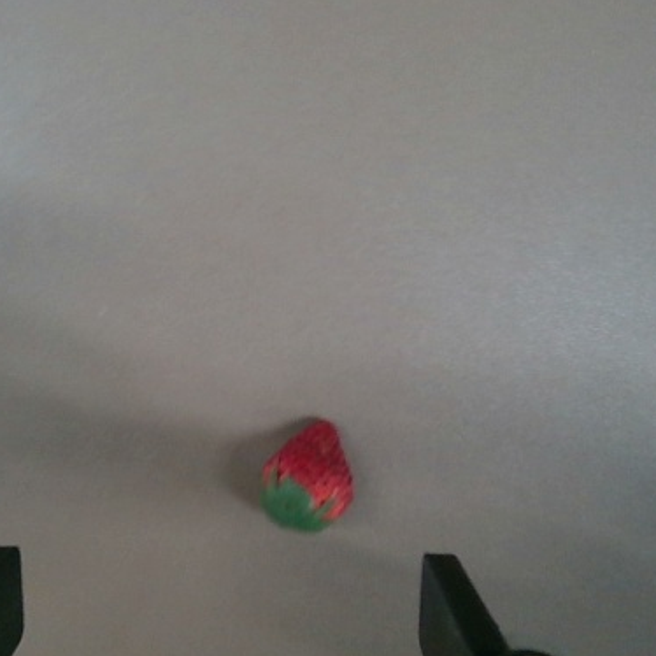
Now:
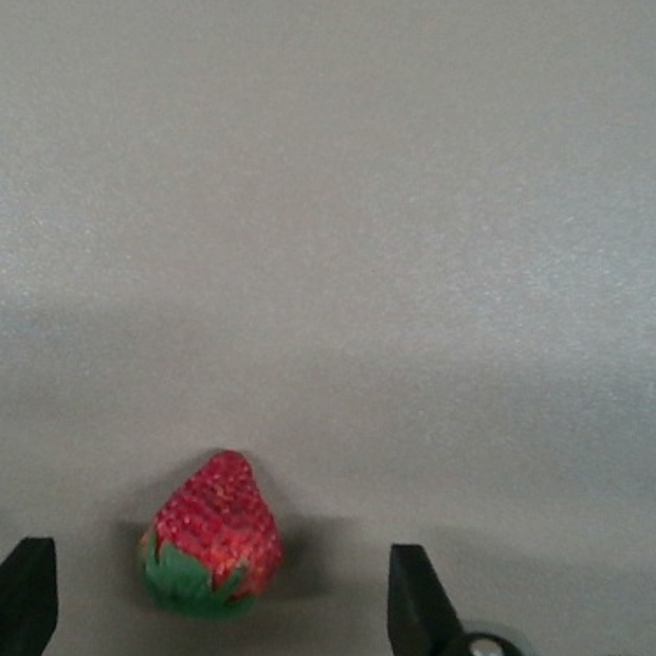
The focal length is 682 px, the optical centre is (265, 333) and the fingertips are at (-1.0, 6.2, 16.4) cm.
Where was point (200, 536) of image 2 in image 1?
[310, 475]
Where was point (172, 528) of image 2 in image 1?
[290, 467]
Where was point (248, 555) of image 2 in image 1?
[337, 492]
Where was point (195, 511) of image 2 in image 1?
[306, 459]
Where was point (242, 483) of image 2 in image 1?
[335, 445]
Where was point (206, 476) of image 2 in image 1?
[311, 436]
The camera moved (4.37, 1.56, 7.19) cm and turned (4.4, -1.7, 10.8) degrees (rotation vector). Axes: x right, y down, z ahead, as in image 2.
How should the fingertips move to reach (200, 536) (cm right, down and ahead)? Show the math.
In image 1: (310, 475)
Lens distortion: small
Corrected for the turn = (310, 475) rotated by (-4.4, 1.7, -10.8) degrees = (363, 518)
Shift in x = 363 - 200 = 163 px
Pixels from centre = 363 - 265 = 98 px
Depth = (focal length * move right - pixels from centre * move ahead) / shift = (682 * 4.37 - 98 * 7.19) / 163 = (2980.34 - 704.62) / 163 = 2275.72 / 163 = 14.0 cm
Right of the camera = (x - centre x) * depth / focal length = (200 - 265) * 14.0 / 682 = -1.3 cm
Down from the camera = (y - centre y) * depth / focal length = (536 - 333) * 14.0 / 682 = 4.2 cm
From the fingertips = (right, down, depth) - fingertips = (-1.3, 4.2, 14.0) - (-1.0, 6.2, 16.4) = (-0.3, -2.0, -2.4) cm
Would closing now pinch that exact spot? no
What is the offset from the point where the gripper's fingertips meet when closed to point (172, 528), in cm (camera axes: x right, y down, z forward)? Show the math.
In image 1: (290, 467)
Lens distortion: small
Corrected for the turn = (290, 467) rotated by (-4.4, 1.7, -10.8) degrees = (341, 513)
Shift in x = 341 - 172 = 169 px
Pixels from centre = 341 - 265 = 76 px
Depth = (focal length * move right - pixels from centre * move ahead) / shift = (682 * 4.37 - 76 * 7.19) / 169 = (2980.34 - 546.44) / 169 = 2433.9 / 169 = 14.4 cm
Right of the camera = (x - centre x) * depth / focal length = (172 - 265) * 14.4 / 682 = -2.0 cm
Down from the camera = (y - centre y) * depth / focal length = (528 - 333) * 14.4 / 682 = 4.1 cm
From the fingertips = (right, down, depth) - fingertips = (-2.0, 4.1, 14.4) - (-1.0, 6.2, 16.4) = (-1.0, -2.1, -2.0) cm
Would closing now pinch that exact spot? no
